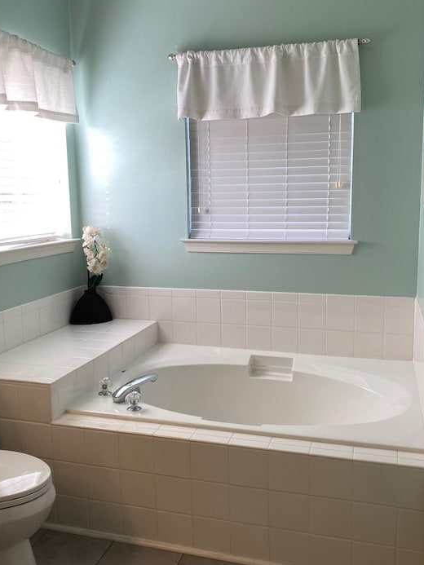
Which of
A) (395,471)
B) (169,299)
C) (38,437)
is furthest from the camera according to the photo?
(169,299)

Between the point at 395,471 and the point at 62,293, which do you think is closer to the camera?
the point at 395,471

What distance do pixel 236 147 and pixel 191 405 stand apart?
1455mm

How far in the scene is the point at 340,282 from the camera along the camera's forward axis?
9.78ft

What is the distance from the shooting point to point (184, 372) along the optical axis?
296cm

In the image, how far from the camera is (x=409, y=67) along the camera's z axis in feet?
8.83

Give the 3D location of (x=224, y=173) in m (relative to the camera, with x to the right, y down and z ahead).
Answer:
(0.07, -0.63, 3.10)

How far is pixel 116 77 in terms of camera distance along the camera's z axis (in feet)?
10.4

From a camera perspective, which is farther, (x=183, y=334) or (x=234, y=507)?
(x=183, y=334)

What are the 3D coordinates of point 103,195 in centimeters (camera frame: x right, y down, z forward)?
(-66, -53, 332)

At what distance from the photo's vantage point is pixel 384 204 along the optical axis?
9.33 feet

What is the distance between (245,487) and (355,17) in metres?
2.32

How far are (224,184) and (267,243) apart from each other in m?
0.42

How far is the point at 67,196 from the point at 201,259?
89 cm

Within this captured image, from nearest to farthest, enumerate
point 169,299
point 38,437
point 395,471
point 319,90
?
point 395,471
point 38,437
point 319,90
point 169,299

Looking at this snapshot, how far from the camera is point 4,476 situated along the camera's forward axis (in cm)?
182

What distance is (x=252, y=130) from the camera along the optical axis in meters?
3.01

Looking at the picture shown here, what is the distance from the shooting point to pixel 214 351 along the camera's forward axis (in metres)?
3.14

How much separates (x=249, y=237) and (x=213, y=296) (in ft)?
1.34

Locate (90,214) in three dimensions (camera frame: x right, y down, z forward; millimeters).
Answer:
(-755, -425, 3365)

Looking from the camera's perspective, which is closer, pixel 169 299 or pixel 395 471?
pixel 395 471

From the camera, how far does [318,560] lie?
2.03m

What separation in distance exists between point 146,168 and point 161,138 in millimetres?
197
